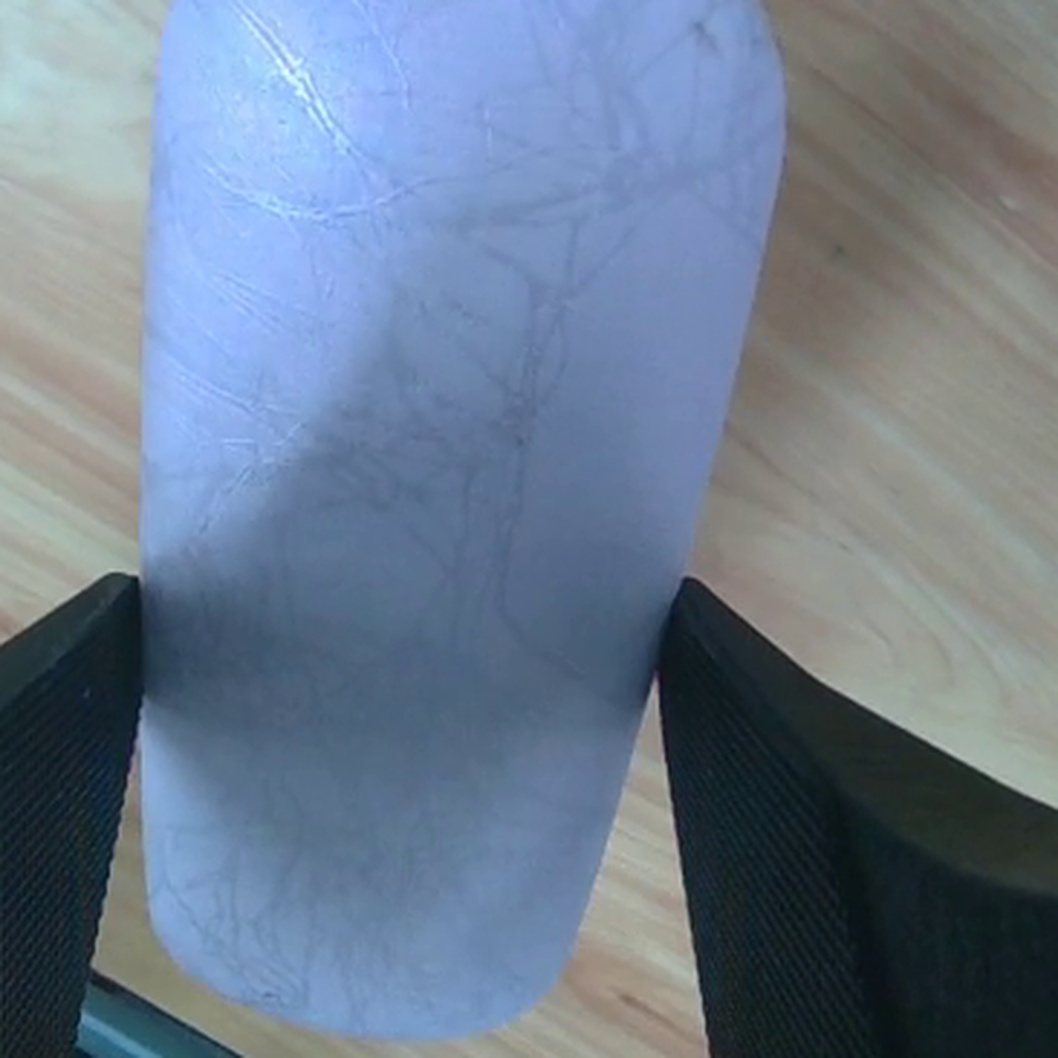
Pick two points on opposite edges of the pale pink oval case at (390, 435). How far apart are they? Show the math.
Real size ≈ 6.0 cm
Opposite edges: (145, 408), (708, 471)
Size in the image = √((708 - 145)² + (471 - 408)²) = 567 px
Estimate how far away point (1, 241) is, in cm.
23.2
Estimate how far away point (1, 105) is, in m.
0.22
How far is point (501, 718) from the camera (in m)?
0.14
